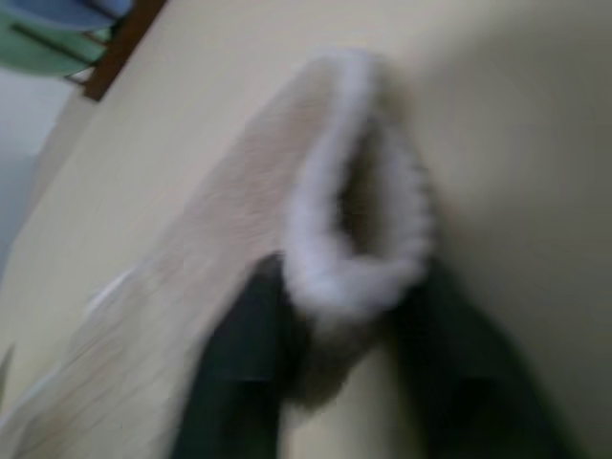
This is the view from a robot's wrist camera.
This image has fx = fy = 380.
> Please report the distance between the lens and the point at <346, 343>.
Approx. 0.068 metres.
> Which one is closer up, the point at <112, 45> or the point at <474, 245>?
The point at <474, 245>.
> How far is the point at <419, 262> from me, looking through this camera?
Approx. 0.073 metres.
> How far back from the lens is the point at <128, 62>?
Approx. 0.346 metres.
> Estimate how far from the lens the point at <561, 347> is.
Approx. 0.067 metres.
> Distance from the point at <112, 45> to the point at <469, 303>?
Approx. 0.407 metres.
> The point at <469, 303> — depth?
Approx. 0.071 metres.
